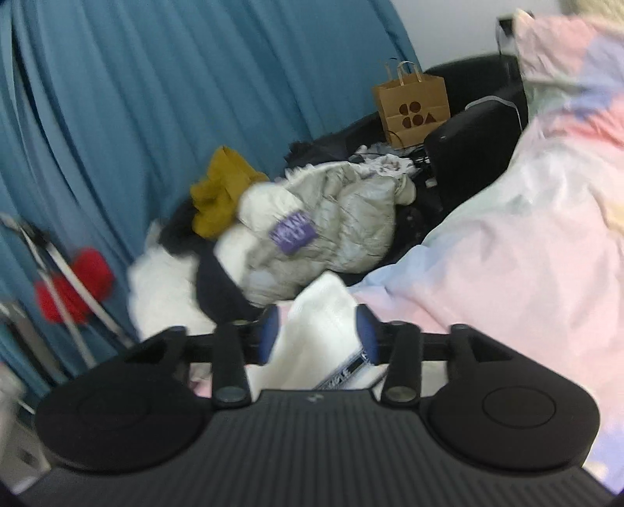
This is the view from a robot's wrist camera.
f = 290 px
Any idea how far pixel (337, 217) is from pixel (285, 99)? [cm] -> 72.4
Any idea how far pixel (315, 174) is from pixel (106, 200)? [cm] -> 94.1
Any idea how far pixel (295, 168) is from pixel (276, 282)? [cm] -> 38.8
How much extra depth does pixel (295, 168) have over pixel (276, 282)? [cm] -> 19.2
